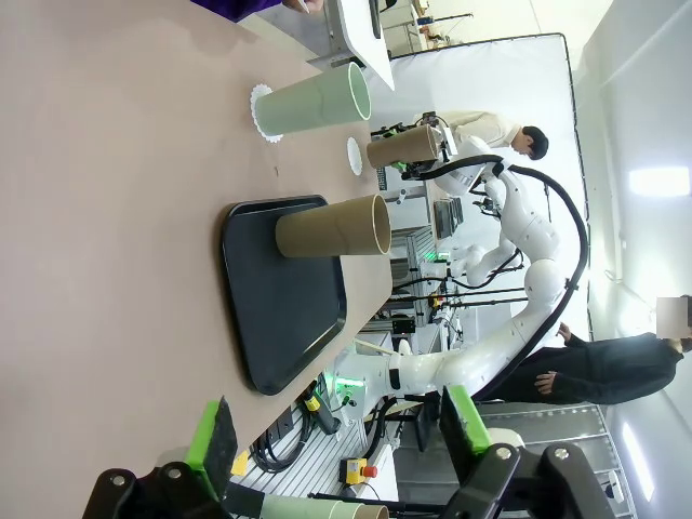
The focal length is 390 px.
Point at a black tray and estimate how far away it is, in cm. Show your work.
Location: (287, 302)
Edge pixels: (267, 201), (302, 369)
Apparent span = √((302 - 267)² + (369 - 201)²) = 172 px
Physical span ≈ 26.2 cm
Distance from the camera = focal length × physical span / apparent span = 390 × 26.2 / 172 = 59.4 cm
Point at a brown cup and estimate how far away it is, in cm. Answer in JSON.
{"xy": [351, 227], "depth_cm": 51.9}
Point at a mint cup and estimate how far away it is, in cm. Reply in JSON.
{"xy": [332, 97], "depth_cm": 50.0}
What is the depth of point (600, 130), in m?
3.18
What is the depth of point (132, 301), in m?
0.33
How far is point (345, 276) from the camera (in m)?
0.82
